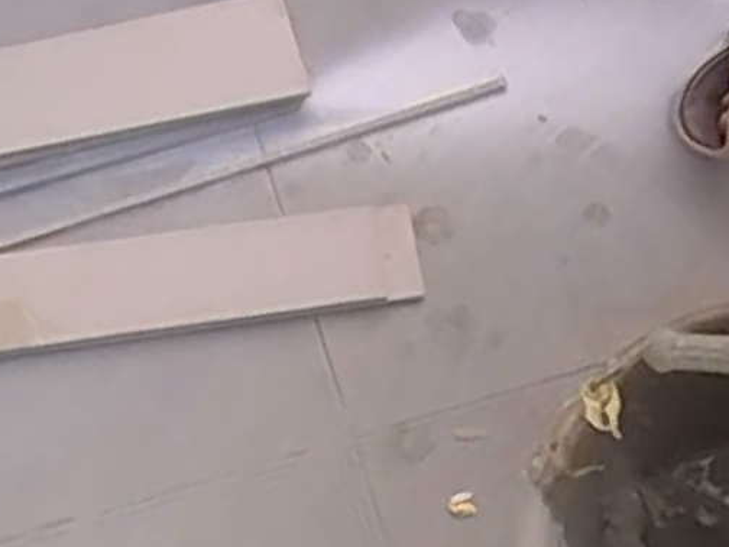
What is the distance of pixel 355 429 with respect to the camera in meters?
0.966

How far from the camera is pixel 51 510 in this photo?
3.023 ft

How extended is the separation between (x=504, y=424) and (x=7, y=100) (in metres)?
0.531

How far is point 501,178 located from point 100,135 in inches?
14.52

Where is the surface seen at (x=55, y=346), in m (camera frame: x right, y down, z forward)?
(-0.264, 0.063, 0.970)

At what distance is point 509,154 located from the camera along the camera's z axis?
3.522ft

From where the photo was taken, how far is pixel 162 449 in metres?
0.943

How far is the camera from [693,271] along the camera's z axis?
101.3 cm

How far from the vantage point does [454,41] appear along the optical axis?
1109 millimetres

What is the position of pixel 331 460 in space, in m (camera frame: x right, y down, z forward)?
(-0.027, 0.159, 0.956)

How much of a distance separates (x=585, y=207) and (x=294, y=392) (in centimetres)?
32.1

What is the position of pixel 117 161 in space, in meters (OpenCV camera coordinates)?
(-0.223, -0.101, 1.034)

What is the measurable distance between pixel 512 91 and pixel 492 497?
39.3cm

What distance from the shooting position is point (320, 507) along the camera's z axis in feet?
3.090

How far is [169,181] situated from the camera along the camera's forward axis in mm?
1032

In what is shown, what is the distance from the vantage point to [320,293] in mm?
1004

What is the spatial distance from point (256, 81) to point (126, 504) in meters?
0.406

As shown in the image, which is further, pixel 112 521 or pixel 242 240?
pixel 242 240

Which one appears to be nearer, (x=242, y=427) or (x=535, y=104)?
(x=242, y=427)

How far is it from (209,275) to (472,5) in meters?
0.378
